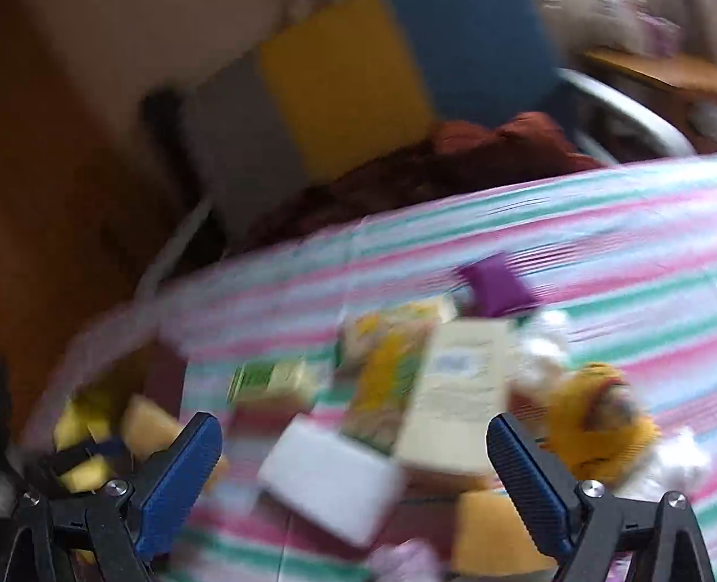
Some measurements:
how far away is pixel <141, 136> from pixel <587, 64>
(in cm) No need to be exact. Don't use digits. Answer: one hundred seventy-three centimetres
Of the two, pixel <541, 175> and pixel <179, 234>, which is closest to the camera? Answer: pixel <541, 175>
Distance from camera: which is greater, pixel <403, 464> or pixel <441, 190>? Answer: pixel <441, 190>
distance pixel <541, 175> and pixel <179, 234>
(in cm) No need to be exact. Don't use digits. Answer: ninety-six centimetres
